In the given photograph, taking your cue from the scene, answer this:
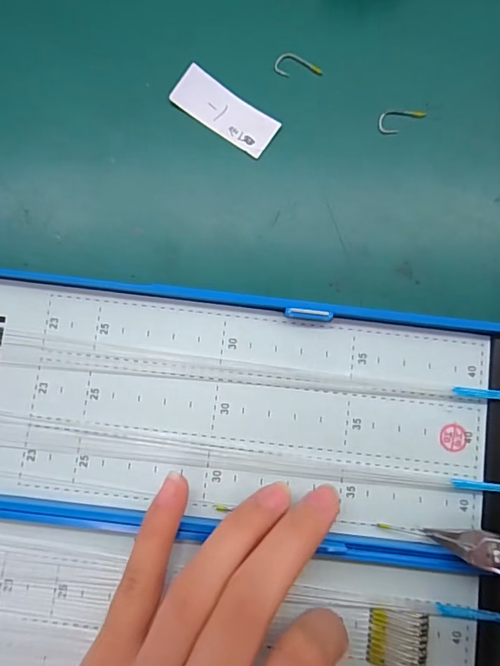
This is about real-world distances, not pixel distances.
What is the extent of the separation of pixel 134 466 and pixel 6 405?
5.5cm

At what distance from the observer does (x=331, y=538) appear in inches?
6.36

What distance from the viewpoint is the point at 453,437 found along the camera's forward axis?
174mm

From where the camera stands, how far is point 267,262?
18.5 centimetres

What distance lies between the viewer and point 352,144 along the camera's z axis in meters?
0.192

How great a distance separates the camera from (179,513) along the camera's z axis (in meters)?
0.153

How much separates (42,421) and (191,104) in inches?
5.64

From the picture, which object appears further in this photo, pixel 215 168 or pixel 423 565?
pixel 215 168

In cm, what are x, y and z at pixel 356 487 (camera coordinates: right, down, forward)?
(4.1, 5.9, 17.1)

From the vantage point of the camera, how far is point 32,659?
16.2 centimetres

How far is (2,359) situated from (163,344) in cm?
6.3

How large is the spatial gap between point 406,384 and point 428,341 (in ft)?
0.064

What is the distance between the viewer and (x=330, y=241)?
0.187 m

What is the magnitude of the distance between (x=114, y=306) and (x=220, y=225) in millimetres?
54

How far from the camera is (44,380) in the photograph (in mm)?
174

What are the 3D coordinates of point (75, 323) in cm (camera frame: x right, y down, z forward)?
(-6.9, -0.4, 17.7)

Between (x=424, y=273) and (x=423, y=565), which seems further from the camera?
(x=424, y=273)

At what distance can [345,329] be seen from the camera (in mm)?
179

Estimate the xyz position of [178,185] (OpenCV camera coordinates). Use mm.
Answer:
(-30, -61, 187)
